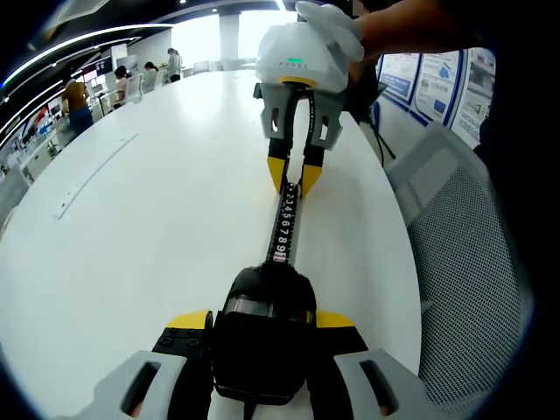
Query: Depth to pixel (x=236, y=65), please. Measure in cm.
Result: around 321.2 centimeters
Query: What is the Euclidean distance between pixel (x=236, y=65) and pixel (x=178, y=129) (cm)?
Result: around 454.4 centimeters
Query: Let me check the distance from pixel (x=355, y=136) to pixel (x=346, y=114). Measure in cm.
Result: around 21.0 centimeters
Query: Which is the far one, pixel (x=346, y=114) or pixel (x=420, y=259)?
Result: pixel (x=346, y=114)
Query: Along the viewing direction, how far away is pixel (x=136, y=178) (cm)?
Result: around 24.4 centimeters
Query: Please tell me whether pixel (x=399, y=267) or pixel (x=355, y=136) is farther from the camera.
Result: pixel (x=355, y=136)
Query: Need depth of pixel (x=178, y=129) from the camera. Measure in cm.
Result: around 35.4 centimeters
